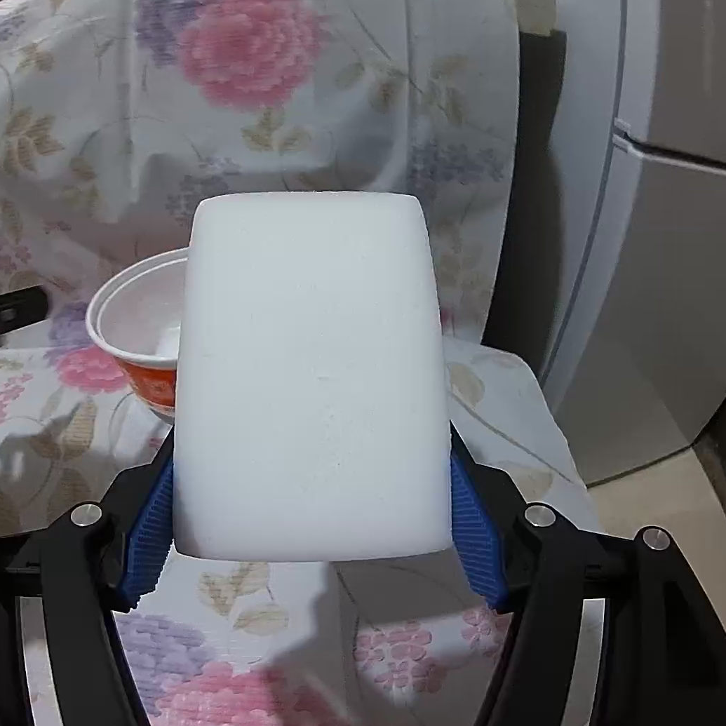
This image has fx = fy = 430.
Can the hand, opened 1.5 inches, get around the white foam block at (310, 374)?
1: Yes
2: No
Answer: 2
